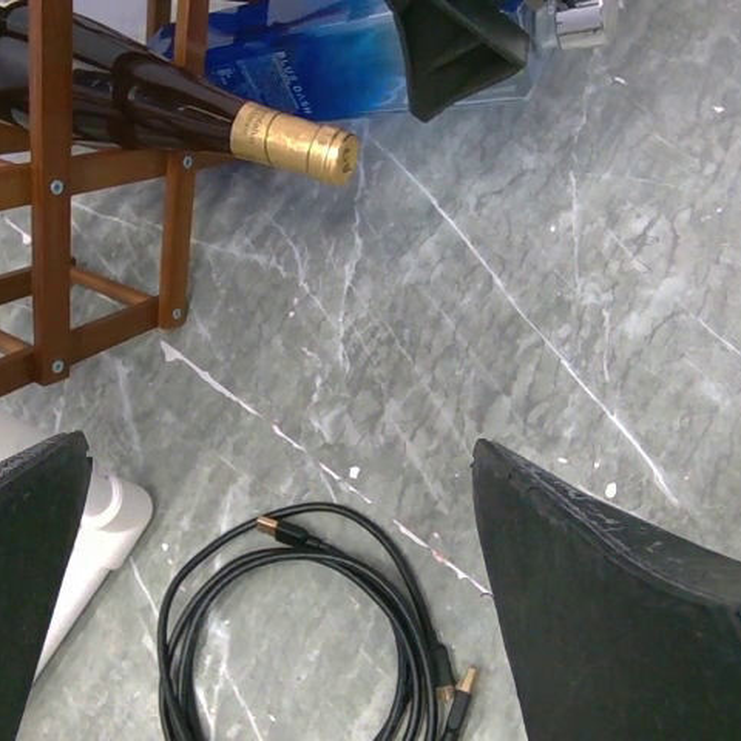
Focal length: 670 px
If the gold cap at (277,139) started tipping sideways toward the bottle at (145,107), which side of the gold cap at (277,139), left or right as the camera sees it, would need a brace?
a) right
b) left
b
If the frame were rotated by two half-turns, where would the gold cap at (277,139) sit relative to the bottle at (145,107), left or right?
a) right
b) left
a
